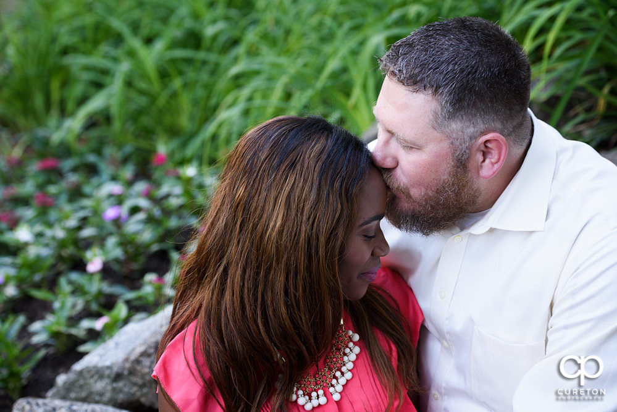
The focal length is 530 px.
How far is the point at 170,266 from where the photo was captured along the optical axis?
9.27 feet

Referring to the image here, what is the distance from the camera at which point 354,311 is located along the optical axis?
1672mm

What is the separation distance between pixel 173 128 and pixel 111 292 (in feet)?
5.66

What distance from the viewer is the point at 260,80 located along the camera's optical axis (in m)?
3.45

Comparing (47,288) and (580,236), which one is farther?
(47,288)

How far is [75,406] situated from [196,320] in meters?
0.70

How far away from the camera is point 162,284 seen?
243cm

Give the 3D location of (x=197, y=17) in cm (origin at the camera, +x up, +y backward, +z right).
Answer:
(160, -451, -94)

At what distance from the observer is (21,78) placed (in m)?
4.55

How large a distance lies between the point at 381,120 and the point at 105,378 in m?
1.42

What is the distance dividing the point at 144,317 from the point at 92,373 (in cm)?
43

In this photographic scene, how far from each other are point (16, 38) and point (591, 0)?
14.9ft

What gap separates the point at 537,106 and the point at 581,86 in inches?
9.5

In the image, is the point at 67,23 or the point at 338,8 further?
the point at 67,23

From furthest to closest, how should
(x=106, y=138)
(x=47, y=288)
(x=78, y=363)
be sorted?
(x=106, y=138)
(x=47, y=288)
(x=78, y=363)

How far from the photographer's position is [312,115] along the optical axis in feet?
5.33

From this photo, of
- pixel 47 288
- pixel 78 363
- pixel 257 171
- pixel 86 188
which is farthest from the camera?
pixel 86 188

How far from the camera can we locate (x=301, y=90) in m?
3.26

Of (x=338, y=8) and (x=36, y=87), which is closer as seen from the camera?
(x=338, y=8)

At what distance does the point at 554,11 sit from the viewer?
2.49 meters

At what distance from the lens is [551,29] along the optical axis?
8.55 feet

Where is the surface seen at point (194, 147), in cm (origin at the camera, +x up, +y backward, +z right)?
(40, -364, -78)

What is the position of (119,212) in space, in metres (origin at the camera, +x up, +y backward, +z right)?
(-0.03, -2.85, -1.01)
